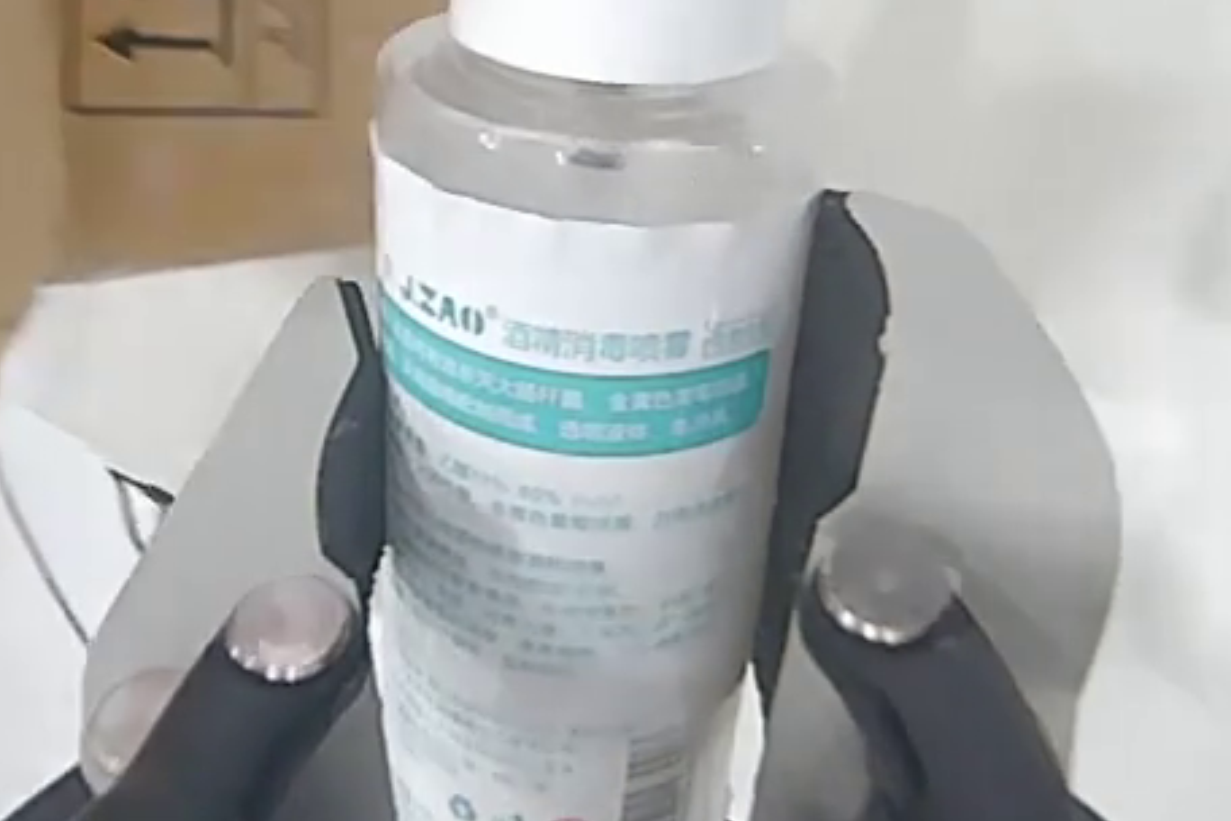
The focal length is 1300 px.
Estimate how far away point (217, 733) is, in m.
0.08
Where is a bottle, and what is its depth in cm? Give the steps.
Location: (595, 179)
Edge pixels: (377, 145), (811, 171)
Apparent size = sqrt((811 - 377)**2 + (171 - 145)**2) = 435 px
True size ~ 3.4 cm
Depth = focal length * true size / apparent size = 1300 * 3.4 / 435 = 10.2 cm
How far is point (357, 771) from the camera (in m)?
0.08
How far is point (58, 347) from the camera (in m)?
0.51
